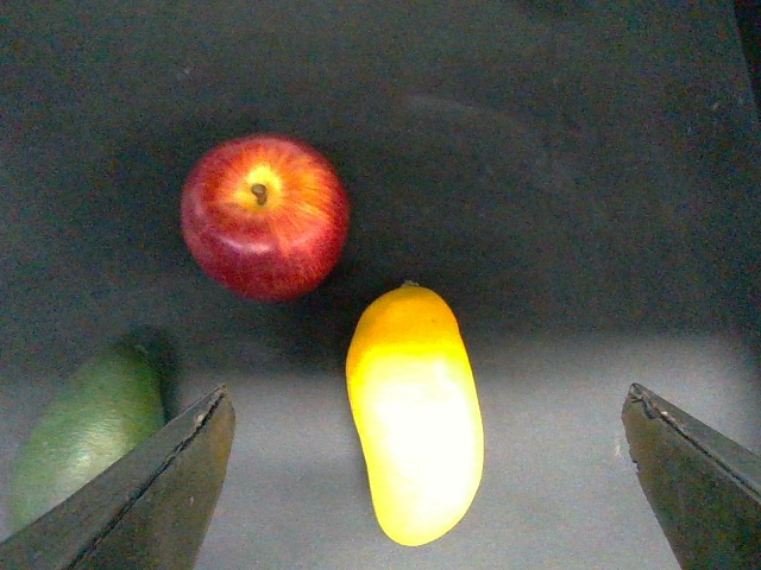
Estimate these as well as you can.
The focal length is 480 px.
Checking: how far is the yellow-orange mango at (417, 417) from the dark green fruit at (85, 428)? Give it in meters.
That's roughly 0.139 m.
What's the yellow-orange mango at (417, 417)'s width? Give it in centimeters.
Best guess: 5.7 cm.
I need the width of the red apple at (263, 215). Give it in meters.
The red apple at (263, 215): about 0.079 m.
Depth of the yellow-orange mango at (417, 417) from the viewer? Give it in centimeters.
20.2 cm or so.
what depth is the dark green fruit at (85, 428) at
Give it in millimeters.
It's 195 mm away.
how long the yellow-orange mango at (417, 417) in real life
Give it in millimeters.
Around 110 mm long.
